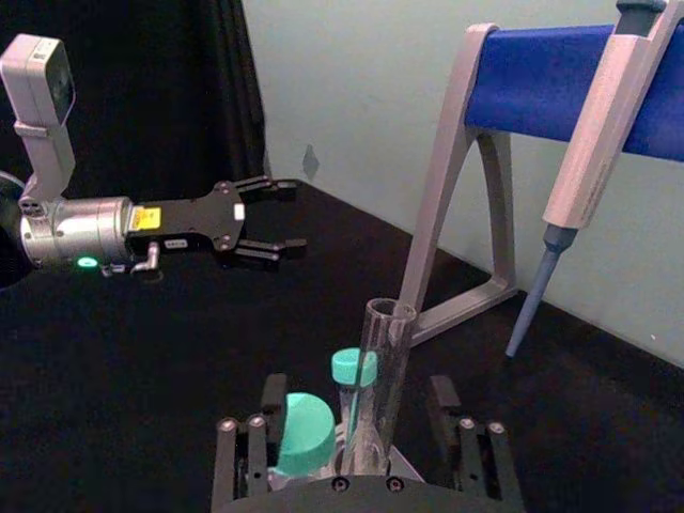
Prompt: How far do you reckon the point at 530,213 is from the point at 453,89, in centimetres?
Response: 18.5 centimetres

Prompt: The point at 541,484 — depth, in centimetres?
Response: 27.9 centimetres

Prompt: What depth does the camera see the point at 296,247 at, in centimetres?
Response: 35.5 centimetres

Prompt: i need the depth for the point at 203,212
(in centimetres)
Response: 36.9 centimetres

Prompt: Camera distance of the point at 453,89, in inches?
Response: 12.8 inches

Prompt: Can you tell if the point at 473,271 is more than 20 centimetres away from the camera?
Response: Yes

